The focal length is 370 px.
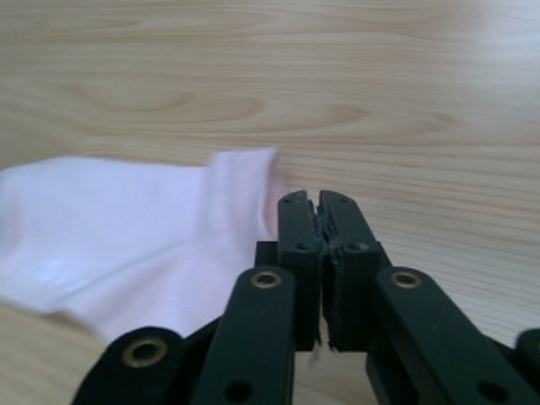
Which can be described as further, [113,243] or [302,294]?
[113,243]

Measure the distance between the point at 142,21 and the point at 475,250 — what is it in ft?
0.802

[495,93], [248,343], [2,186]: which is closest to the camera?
[248,343]

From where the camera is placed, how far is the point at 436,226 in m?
0.126

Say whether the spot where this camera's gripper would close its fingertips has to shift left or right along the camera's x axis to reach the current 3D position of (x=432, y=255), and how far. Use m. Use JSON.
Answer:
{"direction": "right", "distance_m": 0.042}

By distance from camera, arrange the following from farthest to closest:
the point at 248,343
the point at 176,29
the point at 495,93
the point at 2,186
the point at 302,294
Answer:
the point at 176,29 > the point at 2,186 > the point at 495,93 > the point at 302,294 > the point at 248,343

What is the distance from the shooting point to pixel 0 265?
174mm

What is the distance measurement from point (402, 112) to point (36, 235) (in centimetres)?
17.4

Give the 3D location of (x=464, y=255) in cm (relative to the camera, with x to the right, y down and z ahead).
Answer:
(6.5, 1.8, 11.8)

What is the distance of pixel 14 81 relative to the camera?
26.1 cm

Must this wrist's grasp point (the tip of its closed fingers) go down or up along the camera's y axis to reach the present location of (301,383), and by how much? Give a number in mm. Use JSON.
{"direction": "down", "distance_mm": 51}

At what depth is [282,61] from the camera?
189 mm

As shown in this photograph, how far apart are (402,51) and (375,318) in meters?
0.139

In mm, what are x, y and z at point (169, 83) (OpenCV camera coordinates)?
(-56, -67, 208)

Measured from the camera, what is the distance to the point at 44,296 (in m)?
0.159

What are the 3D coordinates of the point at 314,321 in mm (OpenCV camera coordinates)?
(10, 25, 78)

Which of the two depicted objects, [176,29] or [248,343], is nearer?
[248,343]

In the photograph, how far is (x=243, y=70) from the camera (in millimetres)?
195

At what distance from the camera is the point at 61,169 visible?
186mm

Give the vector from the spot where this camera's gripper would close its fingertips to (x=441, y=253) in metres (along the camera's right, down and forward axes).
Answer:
(0.044, 0.011, 0.009)

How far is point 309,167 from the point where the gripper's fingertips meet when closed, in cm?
4.6

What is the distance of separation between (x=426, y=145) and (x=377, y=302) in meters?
0.093

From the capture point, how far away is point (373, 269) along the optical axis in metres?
0.074

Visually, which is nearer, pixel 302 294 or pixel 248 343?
pixel 248 343

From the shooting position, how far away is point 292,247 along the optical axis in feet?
0.252

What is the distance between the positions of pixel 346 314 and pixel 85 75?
0.235 m

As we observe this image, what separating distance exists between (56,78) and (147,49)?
0.068 metres
